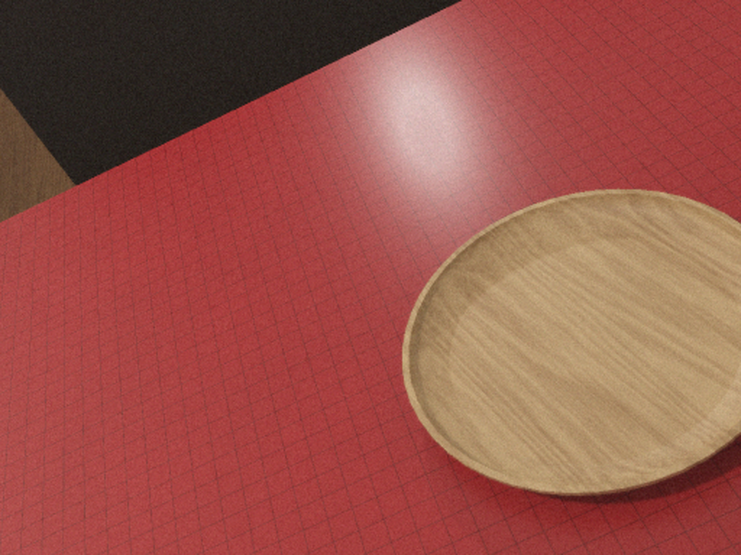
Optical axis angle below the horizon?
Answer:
About 42°.
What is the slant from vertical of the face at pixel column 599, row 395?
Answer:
About 90°.
